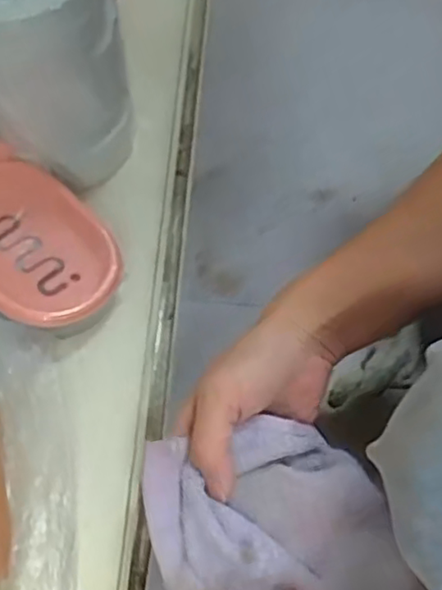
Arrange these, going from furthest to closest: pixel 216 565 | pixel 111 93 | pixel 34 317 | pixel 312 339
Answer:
pixel 111 93, pixel 34 317, pixel 312 339, pixel 216 565

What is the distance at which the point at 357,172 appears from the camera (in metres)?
0.76

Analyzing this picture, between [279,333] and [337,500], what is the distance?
9.9 cm

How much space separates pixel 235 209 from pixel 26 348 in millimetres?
336

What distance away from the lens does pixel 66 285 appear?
461mm

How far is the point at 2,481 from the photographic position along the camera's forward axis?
16.18 inches

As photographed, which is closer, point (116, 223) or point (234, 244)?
point (116, 223)

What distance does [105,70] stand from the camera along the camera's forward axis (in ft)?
1.48

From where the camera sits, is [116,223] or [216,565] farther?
[116,223]

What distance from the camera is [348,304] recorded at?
1.205 ft

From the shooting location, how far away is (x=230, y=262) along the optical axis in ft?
2.18

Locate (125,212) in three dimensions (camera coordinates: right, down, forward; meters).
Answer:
(-0.075, -0.064, 0.502)

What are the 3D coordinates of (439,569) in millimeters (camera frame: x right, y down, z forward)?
(77, 96, 218)

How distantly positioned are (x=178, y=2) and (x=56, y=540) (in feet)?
2.32

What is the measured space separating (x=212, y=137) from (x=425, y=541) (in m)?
0.54

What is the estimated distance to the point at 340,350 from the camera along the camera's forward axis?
0.38 metres

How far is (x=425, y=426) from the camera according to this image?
0.726 ft

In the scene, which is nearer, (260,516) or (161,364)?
(260,516)

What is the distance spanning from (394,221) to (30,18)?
236 mm

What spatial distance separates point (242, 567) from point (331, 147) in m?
0.56

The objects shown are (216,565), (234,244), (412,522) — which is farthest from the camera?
(234,244)

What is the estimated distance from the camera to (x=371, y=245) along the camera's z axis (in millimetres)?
366

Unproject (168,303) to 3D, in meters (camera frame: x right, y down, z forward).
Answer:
(-0.042, 0.007, 0.502)
